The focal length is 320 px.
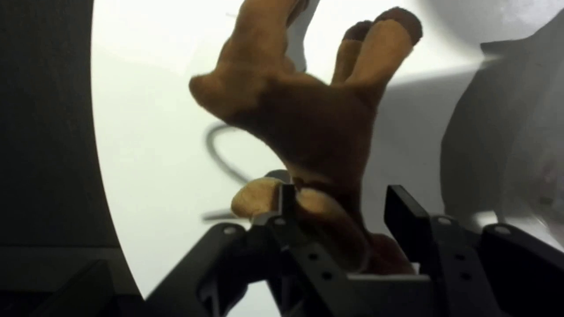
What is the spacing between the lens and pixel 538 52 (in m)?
0.238

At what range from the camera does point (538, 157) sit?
260mm

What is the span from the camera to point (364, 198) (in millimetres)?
289

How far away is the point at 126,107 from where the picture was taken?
11.38 inches

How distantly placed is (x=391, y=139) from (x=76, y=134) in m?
1.099

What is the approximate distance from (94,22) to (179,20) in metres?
0.073

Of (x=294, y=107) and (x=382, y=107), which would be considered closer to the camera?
(x=294, y=107)

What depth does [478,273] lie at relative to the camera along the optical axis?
0.089 metres

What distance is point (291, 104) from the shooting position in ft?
0.520

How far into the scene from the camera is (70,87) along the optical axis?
1.011 metres

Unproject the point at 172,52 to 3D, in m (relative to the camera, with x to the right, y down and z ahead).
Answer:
(-0.092, -0.090, 0.270)

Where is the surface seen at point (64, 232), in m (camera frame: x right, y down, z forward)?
(-0.800, 0.263, 1.181)

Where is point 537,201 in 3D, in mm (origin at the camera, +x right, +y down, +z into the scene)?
(212, 35, 270)

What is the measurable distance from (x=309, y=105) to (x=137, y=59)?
0.189 m

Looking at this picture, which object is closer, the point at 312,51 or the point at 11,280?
the point at 312,51

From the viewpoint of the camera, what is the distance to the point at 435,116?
0.260 metres

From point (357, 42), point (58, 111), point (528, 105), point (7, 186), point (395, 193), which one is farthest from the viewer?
point (7, 186)

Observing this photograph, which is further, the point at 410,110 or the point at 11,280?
the point at 11,280

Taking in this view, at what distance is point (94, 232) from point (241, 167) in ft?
3.642

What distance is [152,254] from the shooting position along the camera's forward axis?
1.105 ft

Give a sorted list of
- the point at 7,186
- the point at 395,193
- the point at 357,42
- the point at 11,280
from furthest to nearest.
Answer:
the point at 11,280 > the point at 7,186 > the point at 357,42 > the point at 395,193

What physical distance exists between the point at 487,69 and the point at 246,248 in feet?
0.769
